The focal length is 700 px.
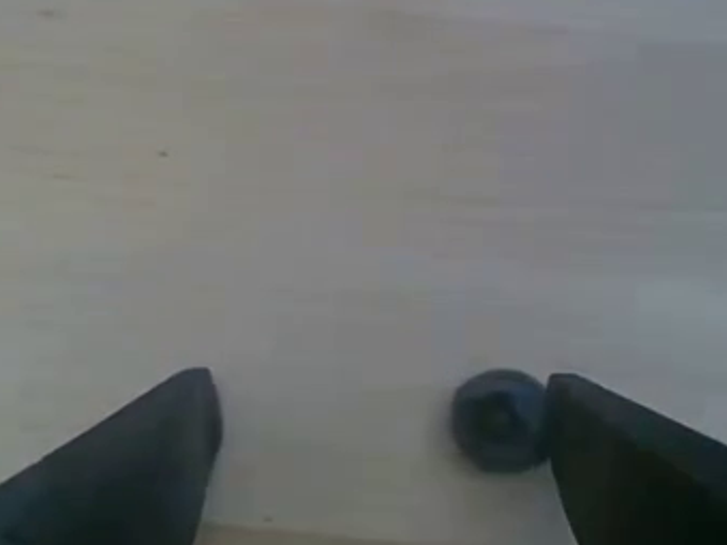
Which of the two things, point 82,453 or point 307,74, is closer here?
point 82,453

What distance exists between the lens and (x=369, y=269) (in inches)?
4.42

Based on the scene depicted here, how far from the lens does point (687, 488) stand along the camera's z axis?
70 mm

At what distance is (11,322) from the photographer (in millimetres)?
104

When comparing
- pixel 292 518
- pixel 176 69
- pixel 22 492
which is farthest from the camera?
pixel 176 69

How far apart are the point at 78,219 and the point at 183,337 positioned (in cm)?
2.6

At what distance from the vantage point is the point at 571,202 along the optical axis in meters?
0.119

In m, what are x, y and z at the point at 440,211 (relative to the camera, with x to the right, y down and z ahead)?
(0.013, -0.010, 0.117)

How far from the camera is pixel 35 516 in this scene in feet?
0.186

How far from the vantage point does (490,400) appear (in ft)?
0.342

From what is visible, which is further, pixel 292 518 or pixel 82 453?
pixel 292 518

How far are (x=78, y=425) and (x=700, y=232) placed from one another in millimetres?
105

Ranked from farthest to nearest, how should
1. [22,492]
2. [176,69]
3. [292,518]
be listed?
[176,69]
[292,518]
[22,492]

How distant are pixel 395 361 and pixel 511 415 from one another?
1.9 cm

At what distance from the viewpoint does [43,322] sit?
0.105 metres

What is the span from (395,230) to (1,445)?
0.069m

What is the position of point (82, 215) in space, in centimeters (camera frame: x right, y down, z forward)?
(-4.6, -0.9, 11.0)

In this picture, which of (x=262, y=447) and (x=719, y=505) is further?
(x=262, y=447)

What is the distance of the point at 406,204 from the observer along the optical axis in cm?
11.6

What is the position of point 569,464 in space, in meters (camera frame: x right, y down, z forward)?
(0.028, 0.026, 0.096)

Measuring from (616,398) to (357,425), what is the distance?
37mm

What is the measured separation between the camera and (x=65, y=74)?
0.117 meters

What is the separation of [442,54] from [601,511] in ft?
0.263
